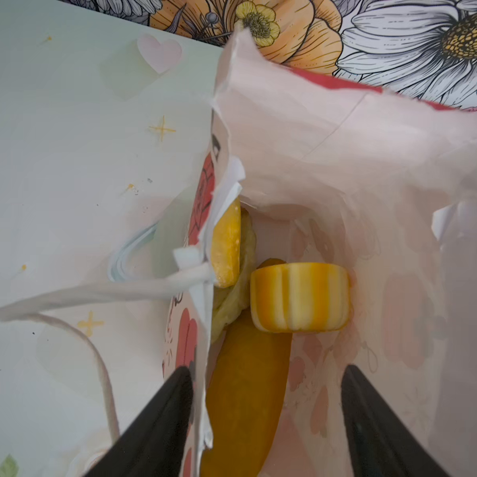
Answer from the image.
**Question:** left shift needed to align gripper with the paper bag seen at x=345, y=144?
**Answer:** No

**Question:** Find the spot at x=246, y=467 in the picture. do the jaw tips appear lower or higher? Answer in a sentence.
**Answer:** In the picture, the jaw tips appear higher than the spot at x=246, y=467.

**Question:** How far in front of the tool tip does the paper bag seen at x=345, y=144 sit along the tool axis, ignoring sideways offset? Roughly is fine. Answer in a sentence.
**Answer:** The forward distance from the fingertips along the tool axis to the paper bag seen at x=345, y=144 is 6 centimeters.

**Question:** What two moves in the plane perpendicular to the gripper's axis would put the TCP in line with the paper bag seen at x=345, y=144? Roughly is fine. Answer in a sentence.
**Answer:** The sideways and vertical offset from the gripper's axis to the paper bag seen at x=345, y=144 is 3 centimeters to the right and 7 centimeters up.

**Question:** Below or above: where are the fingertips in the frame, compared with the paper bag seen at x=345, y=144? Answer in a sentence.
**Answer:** In the frame, the fingertips are below the paper bag seen at x=345, y=144.

